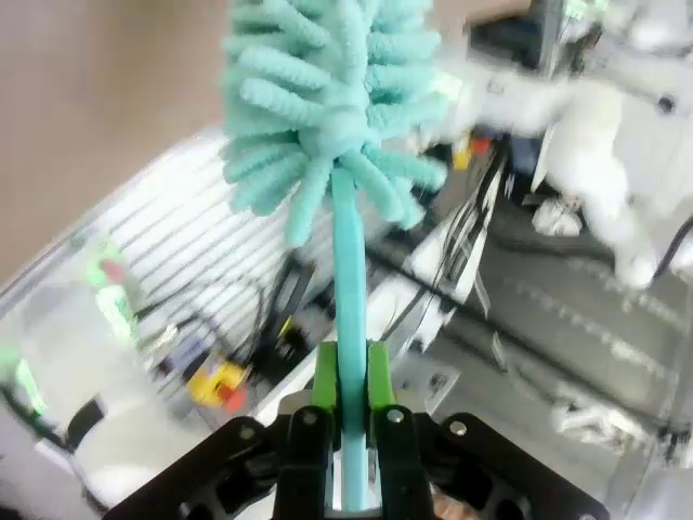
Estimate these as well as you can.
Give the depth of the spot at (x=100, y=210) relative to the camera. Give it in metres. 0.39
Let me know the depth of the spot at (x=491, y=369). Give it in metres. 2.53
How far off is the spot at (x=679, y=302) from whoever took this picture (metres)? 2.63
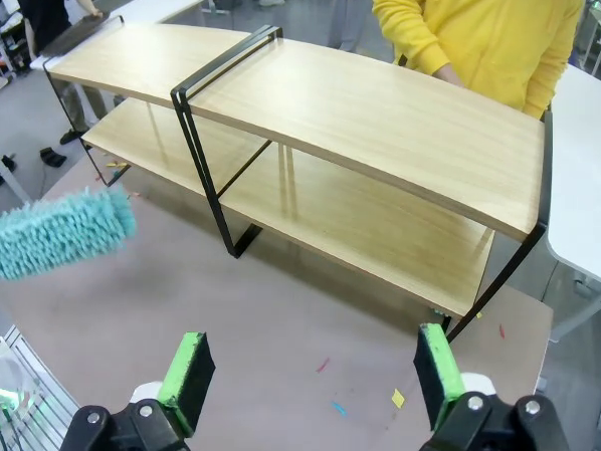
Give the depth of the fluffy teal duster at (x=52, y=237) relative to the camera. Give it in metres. 0.45
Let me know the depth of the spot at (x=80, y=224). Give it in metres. 0.46
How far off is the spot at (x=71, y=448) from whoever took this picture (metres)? 0.07
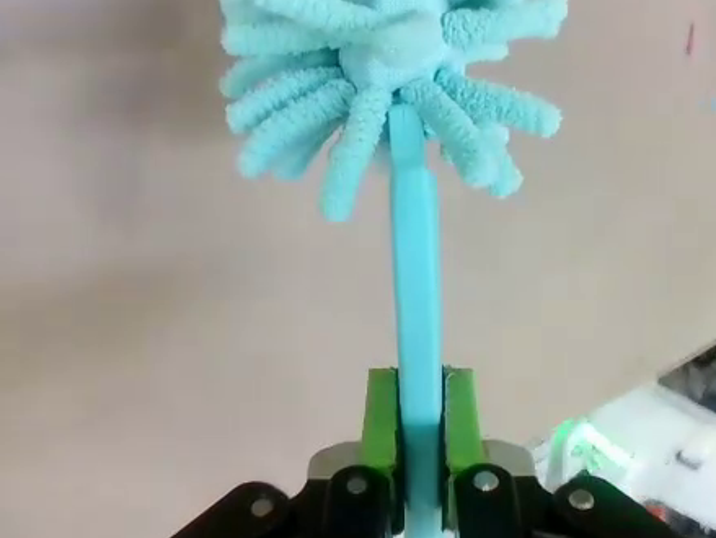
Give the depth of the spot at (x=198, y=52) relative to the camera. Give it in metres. 0.22
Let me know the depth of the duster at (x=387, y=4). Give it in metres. 0.10
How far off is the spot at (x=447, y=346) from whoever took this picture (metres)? 0.34
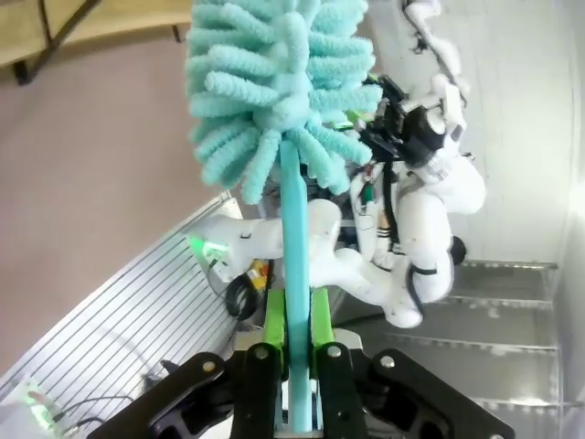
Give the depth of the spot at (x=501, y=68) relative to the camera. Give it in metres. 2.35
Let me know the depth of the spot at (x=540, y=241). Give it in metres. 2.97
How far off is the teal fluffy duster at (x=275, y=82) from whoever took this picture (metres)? 0.11
